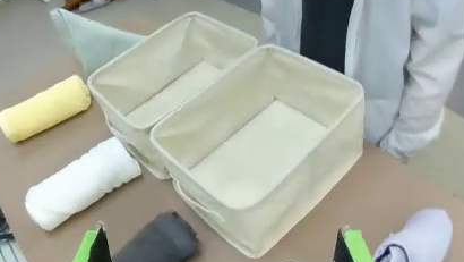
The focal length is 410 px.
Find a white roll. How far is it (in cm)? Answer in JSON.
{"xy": [106, 167], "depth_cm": 70.2}
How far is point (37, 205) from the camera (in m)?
0.67
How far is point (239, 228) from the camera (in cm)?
55.1
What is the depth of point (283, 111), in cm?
78.2
